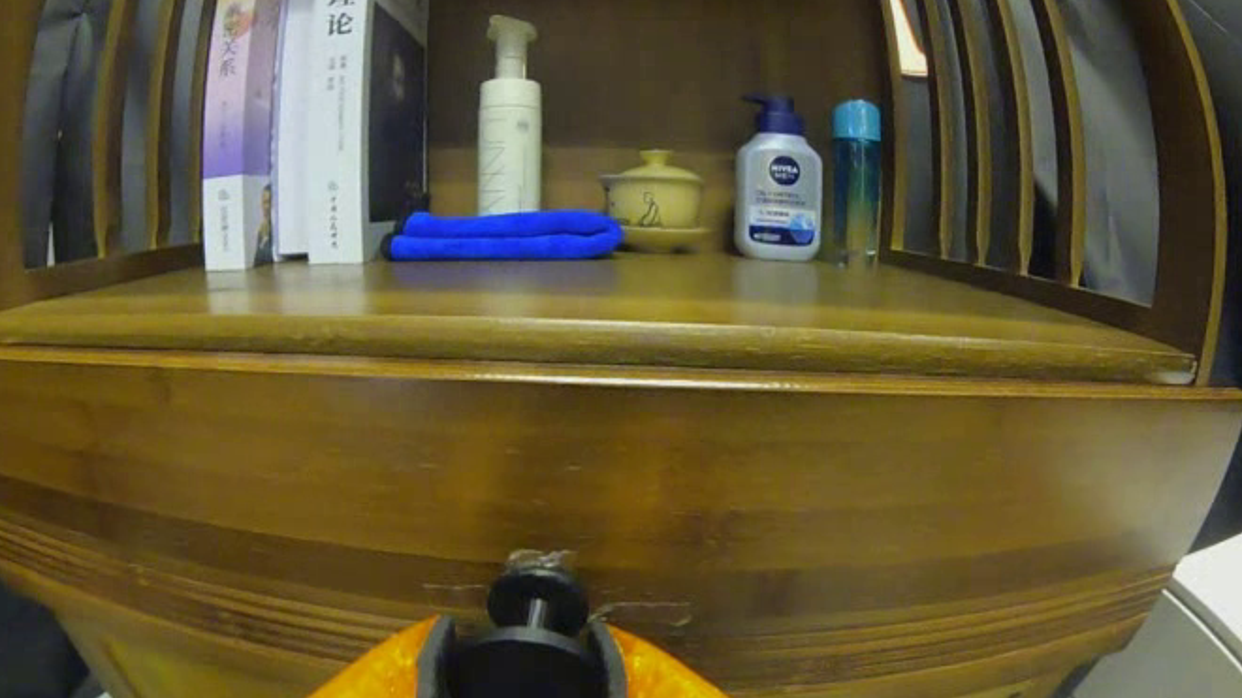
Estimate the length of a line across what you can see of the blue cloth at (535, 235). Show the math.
Actual size ≈ 13.2 cm
Endpoints: (392, 237), (619, 234)
Apparent size = √((619 - 392)² + (237 - 234)²) = 227 px
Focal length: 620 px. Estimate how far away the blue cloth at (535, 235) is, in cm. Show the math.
Distance = focal length × actual size / apparent size = 620 × 13.2 / 227 = 36.1 cm
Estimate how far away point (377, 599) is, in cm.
17.8
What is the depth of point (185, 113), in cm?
31.6
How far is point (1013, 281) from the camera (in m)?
0.280
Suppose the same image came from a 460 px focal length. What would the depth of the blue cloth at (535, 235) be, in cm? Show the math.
Distance = focal length × actual size / apparent size = 460 × 13.2 / 227 = 26.7 cm
